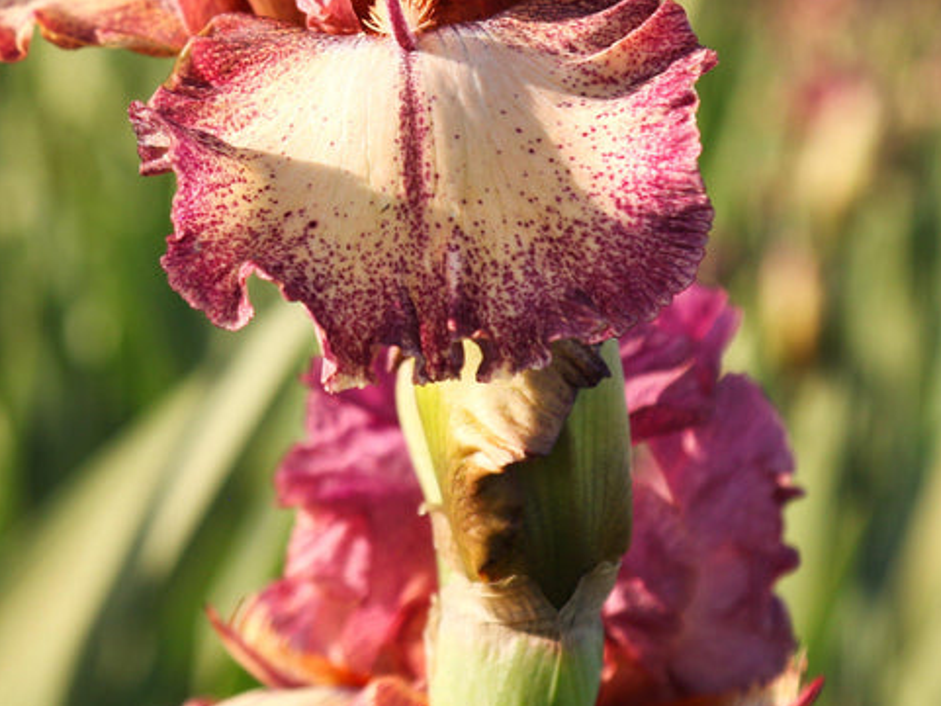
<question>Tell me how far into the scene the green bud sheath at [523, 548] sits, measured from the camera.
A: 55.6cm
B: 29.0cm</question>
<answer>B</answer>
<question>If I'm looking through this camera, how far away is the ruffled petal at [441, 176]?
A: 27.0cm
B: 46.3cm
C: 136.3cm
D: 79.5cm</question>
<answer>A</answer>
